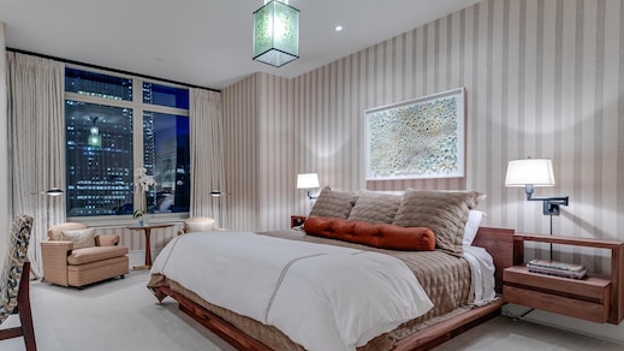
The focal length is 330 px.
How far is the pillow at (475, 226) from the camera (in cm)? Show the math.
Opposite edges: (478, 210), (466, 246)
Physical size ≈ 35.7 cm
Apparent size = sqrt((478 - 466)^2 + (246 - 210)^2) = 38 px
Distance from the camera = focal length * physical size / apparent size = 330 * 35.7 / 38 = 310.0 cm
